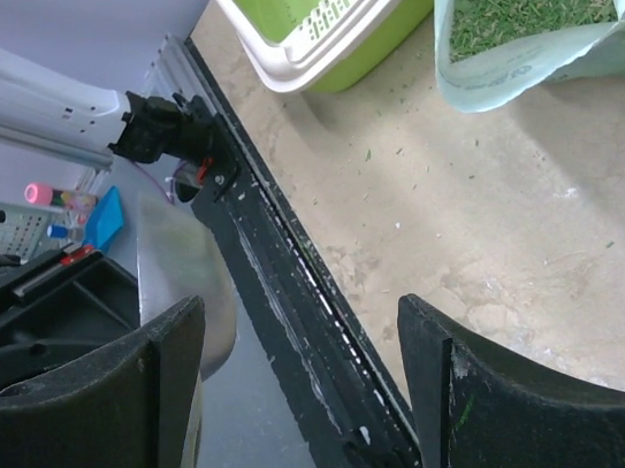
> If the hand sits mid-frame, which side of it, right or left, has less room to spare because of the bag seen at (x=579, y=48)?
right
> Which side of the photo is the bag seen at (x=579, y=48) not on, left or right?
left
